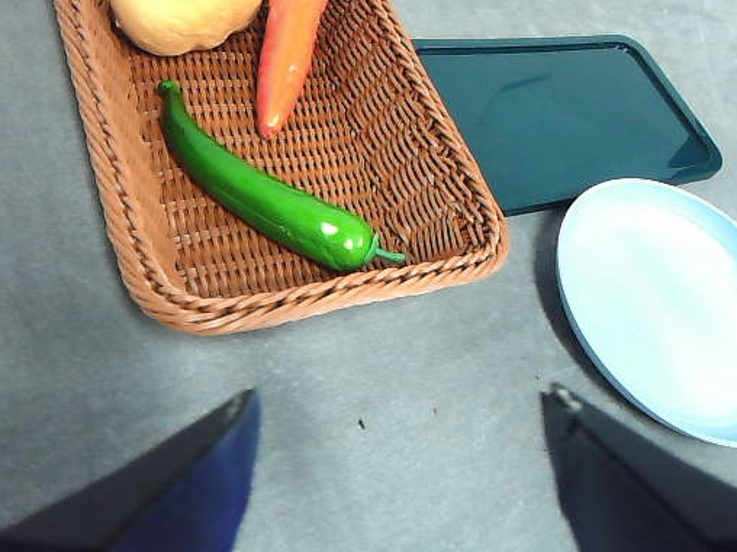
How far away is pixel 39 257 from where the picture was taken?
12.97 inches

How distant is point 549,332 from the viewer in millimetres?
394

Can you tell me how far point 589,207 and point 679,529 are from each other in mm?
396

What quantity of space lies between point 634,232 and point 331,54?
0.808ft

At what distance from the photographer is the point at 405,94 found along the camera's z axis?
15.78 inches

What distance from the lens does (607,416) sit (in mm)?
111

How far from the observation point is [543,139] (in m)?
0.48

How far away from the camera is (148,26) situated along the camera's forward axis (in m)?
0.38

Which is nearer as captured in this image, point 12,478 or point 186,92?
point 12,478

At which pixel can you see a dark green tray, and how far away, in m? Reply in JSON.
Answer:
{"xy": [552, 116], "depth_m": 0.500}

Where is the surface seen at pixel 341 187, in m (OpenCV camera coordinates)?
(-0.016, -0.054, 0.402)

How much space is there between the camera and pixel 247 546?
288 millimetres

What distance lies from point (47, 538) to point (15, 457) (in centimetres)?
23.6

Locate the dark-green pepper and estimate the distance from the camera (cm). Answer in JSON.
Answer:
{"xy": [264, 199], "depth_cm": 34.4}

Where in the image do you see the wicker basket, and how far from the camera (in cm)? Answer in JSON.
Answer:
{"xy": [428, 160], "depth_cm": 38.3}

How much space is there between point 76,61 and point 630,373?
1.139 ft

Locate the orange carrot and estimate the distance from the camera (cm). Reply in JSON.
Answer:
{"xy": [289, 23], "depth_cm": 40.8}

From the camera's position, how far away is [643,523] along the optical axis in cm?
8.8

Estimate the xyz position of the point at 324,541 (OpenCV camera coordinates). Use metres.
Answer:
(-0.020, 0.119, 0.297)

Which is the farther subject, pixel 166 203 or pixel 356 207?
pixel 356 207

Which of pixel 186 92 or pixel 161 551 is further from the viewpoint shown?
pixel 186 92
